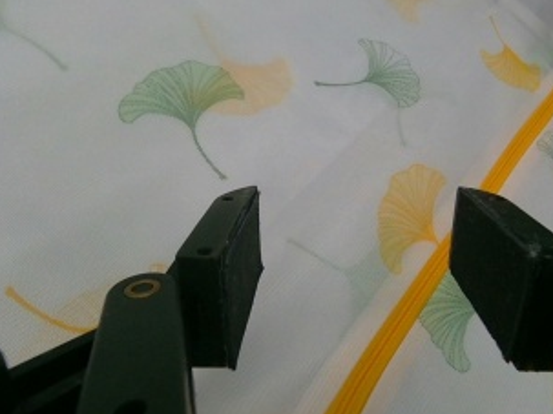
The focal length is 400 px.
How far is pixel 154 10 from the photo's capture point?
0.200 meters

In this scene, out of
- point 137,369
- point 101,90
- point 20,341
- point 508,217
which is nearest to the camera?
point 137,369

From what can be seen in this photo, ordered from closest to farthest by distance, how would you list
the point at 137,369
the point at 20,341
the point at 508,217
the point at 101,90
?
the point at 137,369, the point at 508,217, the point at 20,341, the point at 101,90

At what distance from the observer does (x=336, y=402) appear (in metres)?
0.145

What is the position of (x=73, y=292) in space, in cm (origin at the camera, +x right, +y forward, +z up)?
(-7.0, 14.5, -3.0)

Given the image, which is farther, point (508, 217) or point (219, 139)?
point (219, 139)

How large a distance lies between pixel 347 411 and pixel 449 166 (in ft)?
0.425

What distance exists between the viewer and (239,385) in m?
0.141

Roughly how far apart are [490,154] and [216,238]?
0.187 meters

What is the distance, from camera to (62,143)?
0.166 meters

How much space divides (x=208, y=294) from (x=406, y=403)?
11.4 cm

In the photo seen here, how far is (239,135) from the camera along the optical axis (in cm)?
18.1

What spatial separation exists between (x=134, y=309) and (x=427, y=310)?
0.135 metres

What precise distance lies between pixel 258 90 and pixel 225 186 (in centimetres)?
5.4

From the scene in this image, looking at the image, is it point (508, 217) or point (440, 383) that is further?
point (440, 383)

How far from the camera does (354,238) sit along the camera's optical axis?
172 millimetres

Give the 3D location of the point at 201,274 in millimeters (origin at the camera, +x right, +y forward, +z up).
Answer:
(-14, 75, -13)

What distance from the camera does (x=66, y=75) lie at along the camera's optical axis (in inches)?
7.00

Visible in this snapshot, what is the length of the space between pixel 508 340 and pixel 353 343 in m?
0.086

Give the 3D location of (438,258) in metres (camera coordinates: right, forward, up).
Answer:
(0.075, 0.175, -0.023)

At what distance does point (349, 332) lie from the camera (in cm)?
15.5

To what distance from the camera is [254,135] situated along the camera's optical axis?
0.183 meters

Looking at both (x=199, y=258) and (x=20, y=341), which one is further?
(x=20, y=341)
